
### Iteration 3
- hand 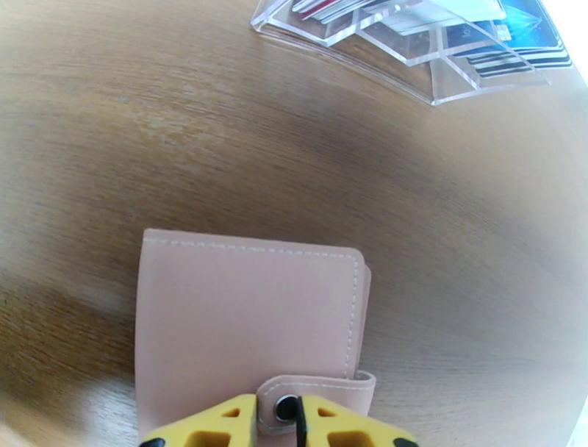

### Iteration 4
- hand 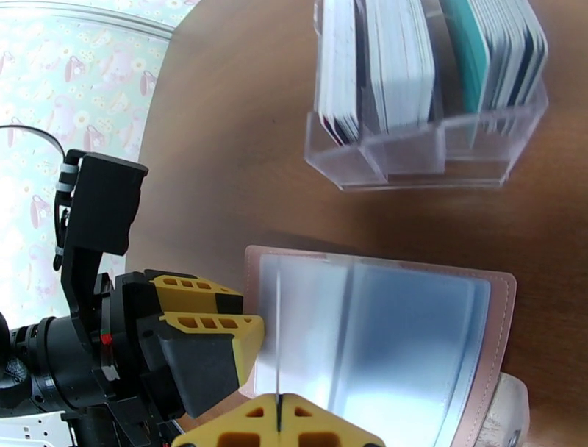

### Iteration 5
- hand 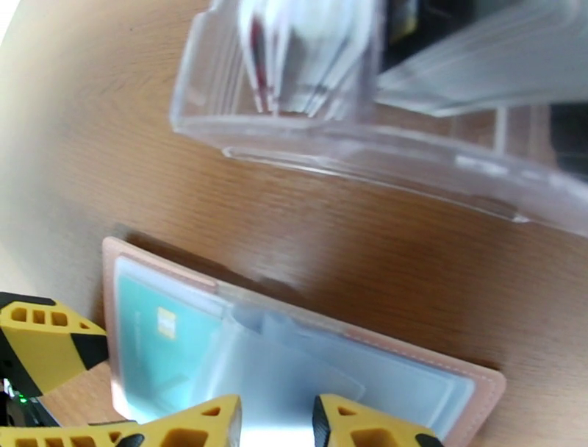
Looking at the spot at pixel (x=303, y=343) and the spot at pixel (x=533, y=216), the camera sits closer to the spot at pixel (x=533, y=216).
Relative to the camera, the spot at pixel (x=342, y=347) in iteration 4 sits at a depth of 0.162 metres.
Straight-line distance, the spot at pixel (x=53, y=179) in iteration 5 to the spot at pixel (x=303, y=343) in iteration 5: 0.165 metres.
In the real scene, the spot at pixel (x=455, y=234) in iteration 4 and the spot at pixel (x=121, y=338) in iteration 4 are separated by 0.160 metres, point to point.
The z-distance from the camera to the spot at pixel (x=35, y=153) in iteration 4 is 0.431 metres.
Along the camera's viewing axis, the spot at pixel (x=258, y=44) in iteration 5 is 0.078 metres out.
